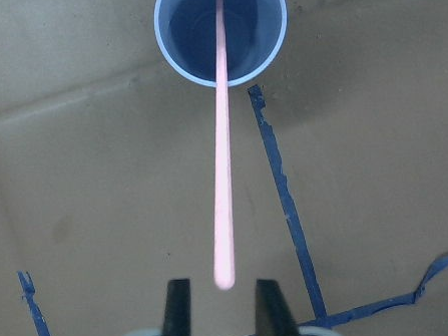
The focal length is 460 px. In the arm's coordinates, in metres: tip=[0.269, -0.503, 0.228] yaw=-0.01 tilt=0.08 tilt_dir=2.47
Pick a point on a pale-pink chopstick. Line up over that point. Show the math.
Pale-pink chopstick: pixel (222, 234)
Where the gripper would land: (221, 199)
Gap right in the picture ≈ 0.000 m
Gap up in the picture ≈ 0.028 m (as if seen from straight overhead; perspective puts the point's pixel below the landing spot)
Picture right, in the arm's axes = (cos(yaw), sin(yaw)) = (cos(-0.01), sin(-0.01)) = (1.000, -0.010)
Picture up, in the arm's axes = (-sin(yaw), cos(yaw)) = (0.010, 1.000)
Move = gap right × picture right + gap up × picture up = 0.000 × (1.000, -0.010) + 0.028 × (0.010, 1.000) = (0.000, 0.028) m
New position = tip + move = (0.269, -0.503) + (0.000, 0.028) = (0.269, -0.475) m
Distance to move = √(0.000² + 0.028²) = 0.028 m
Lined up to begin with (within 0.02 m)? 0.028 ≥ 0.02, so no
